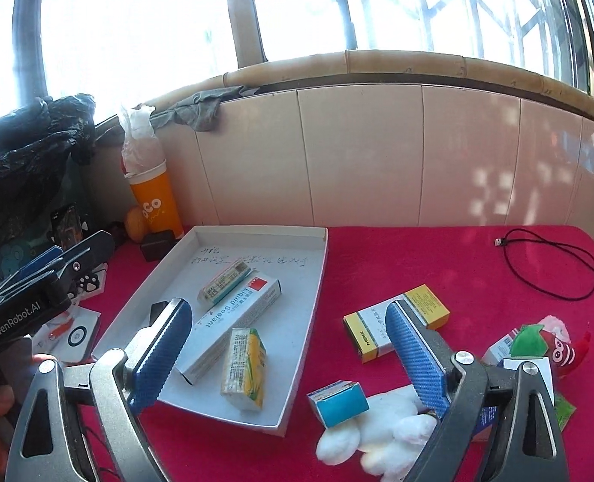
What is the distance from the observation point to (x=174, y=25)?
46.4 cm

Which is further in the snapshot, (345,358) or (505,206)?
(505,206)

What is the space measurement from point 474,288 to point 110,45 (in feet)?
3.570

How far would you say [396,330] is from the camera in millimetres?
100

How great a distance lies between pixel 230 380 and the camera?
20.5 cm

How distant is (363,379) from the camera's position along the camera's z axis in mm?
240

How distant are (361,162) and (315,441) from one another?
395 millimetres

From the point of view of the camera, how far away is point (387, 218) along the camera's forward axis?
0.459m

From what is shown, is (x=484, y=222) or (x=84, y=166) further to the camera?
(x=84, y=166)

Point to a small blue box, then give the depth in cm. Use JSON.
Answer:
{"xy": [338, 402], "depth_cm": 16.7}

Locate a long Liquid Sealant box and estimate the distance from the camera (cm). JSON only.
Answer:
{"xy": [234, 321], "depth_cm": 29.2}

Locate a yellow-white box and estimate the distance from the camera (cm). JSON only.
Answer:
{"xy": [372, 321], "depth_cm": 27.6}

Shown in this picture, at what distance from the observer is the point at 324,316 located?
32.1cm

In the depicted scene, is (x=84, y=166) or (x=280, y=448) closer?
(x=280, y=448)

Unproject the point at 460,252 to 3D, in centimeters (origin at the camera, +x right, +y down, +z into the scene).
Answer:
(26.7, 2.0, 37.2)

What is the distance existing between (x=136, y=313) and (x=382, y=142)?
0.461 metres

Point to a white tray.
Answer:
[313, 271]

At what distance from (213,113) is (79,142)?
34.3cm

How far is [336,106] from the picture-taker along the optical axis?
37.0cm

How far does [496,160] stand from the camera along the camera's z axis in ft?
1.154

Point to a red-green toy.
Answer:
(549, 344)

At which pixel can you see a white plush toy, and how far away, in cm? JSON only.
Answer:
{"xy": [378, 438], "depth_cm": 15.2}

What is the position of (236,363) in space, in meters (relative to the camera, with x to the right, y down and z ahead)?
(-0.054, 0.113, 0.219)
